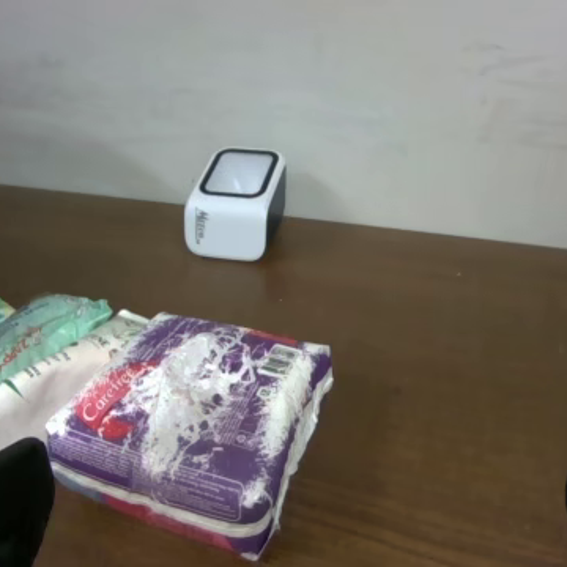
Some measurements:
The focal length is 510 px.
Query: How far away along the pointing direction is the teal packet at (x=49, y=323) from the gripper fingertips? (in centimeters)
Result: 24.3
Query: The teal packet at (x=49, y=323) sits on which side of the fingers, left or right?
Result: left
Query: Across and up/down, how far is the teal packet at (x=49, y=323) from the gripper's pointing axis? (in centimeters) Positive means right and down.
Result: -18.1, 10.6
